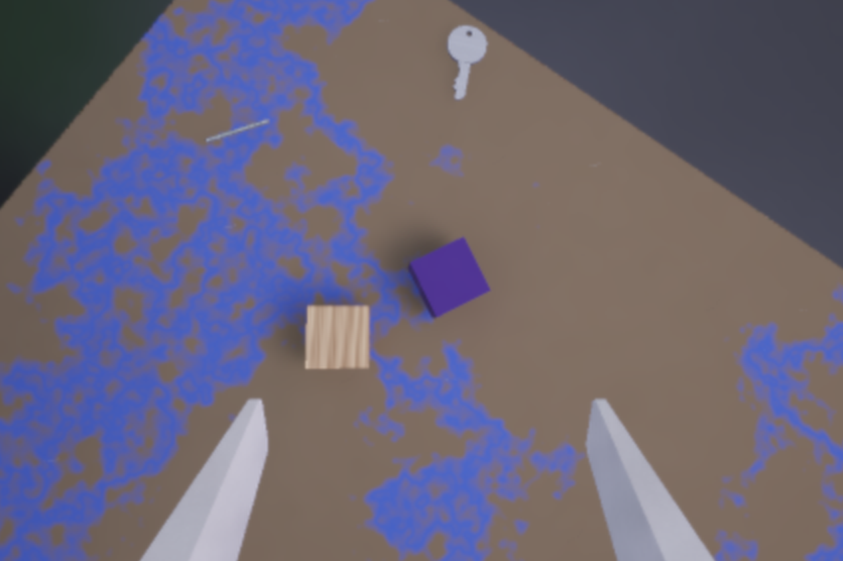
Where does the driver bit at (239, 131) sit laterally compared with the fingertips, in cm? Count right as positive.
-11.7
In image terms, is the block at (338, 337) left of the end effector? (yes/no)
Yes.
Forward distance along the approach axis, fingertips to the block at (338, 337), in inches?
6.4
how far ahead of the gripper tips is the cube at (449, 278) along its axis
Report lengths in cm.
18.5
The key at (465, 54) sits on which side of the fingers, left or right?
right
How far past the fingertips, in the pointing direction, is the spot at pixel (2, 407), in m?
0.157
